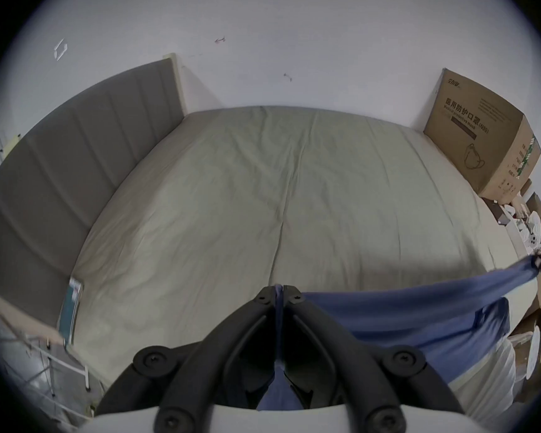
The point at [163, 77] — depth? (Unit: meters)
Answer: 0.565 m
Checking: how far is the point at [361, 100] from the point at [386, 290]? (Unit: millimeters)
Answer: 969 mm
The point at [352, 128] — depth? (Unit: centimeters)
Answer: 66.4 cm
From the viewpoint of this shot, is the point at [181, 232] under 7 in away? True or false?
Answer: false
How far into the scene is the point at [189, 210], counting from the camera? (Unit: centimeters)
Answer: 37.8 cm
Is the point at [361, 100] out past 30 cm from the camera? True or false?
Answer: true
